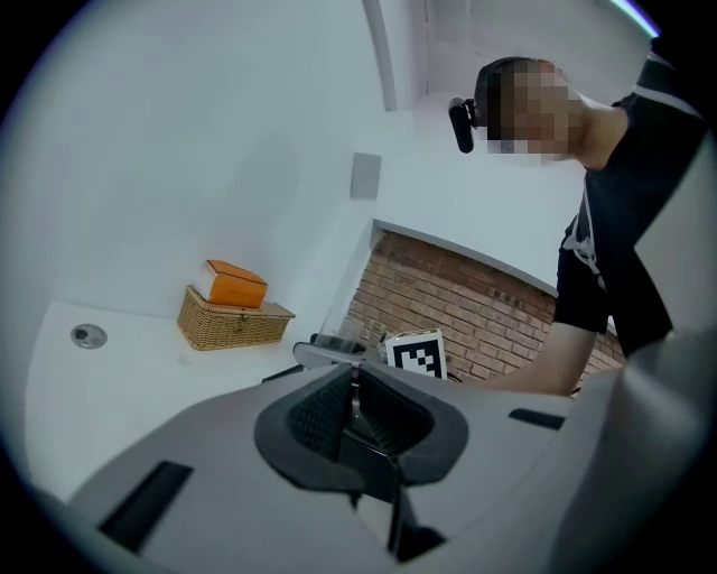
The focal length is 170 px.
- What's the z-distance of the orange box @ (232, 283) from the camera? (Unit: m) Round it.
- Around 0.31m.
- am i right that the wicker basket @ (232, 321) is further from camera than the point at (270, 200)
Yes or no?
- No
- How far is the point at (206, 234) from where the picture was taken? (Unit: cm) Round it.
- That's 29cm.
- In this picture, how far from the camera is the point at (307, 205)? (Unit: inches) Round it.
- The point at (307, 205) sits about 22in away.
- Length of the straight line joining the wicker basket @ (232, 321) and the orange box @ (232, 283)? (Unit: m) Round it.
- About 0.08m apart.
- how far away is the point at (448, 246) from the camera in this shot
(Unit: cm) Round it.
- 75cm, roughly.
